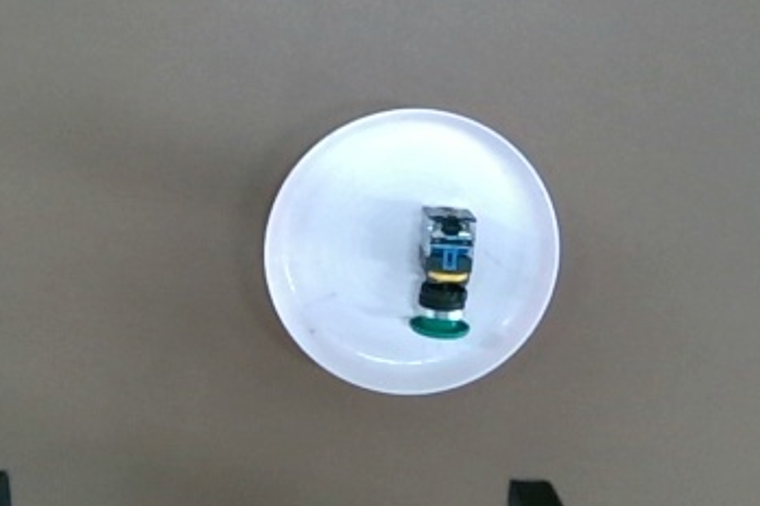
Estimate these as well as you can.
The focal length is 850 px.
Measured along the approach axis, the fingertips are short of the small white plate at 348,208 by 383 millimetres.
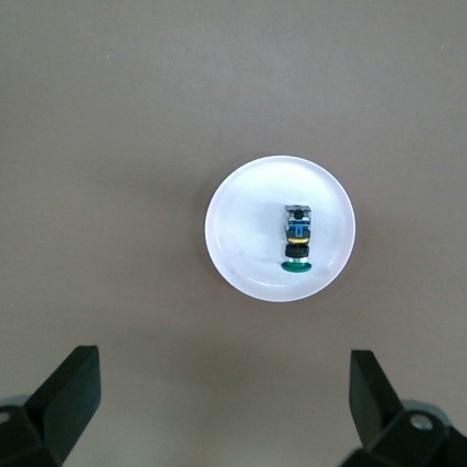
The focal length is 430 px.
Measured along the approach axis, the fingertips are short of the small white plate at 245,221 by 381 millimetres.
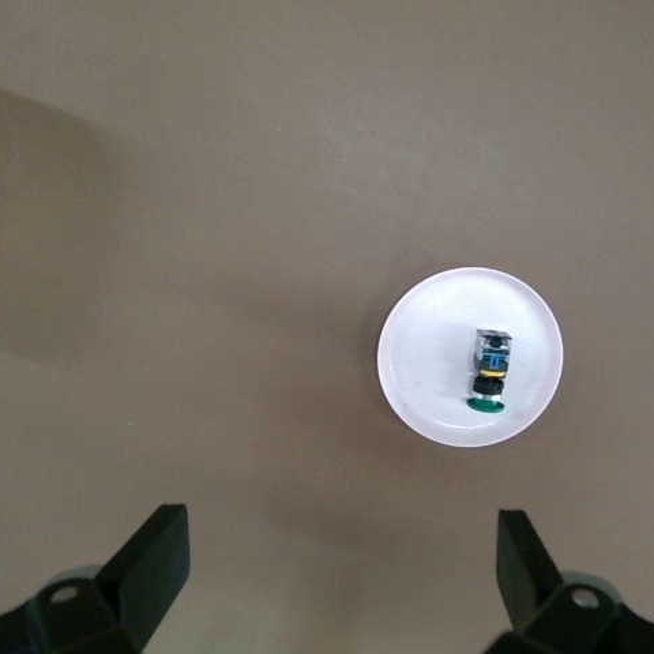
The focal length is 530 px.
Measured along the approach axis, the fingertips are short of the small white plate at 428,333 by 383 millimetres.
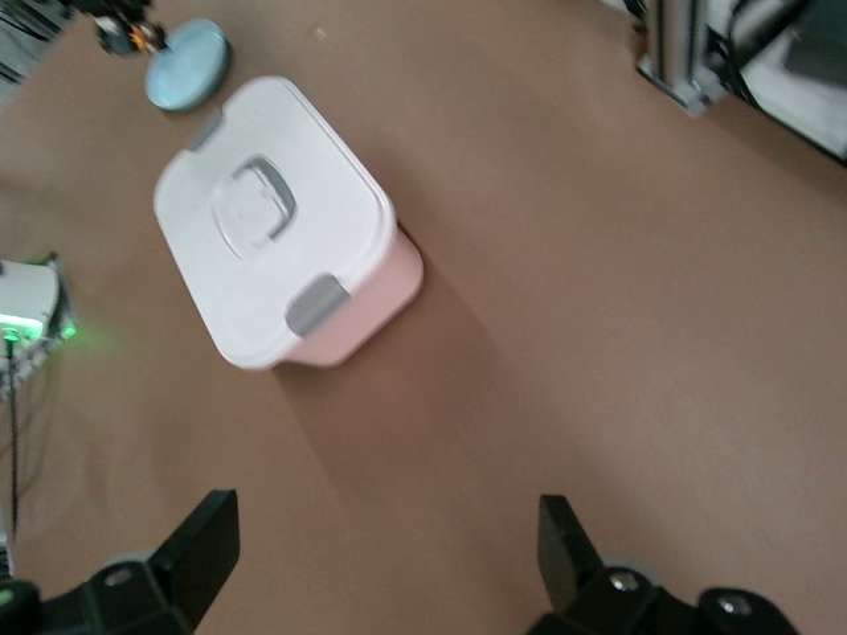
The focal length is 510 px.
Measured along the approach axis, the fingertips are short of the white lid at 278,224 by 389 millimetres.
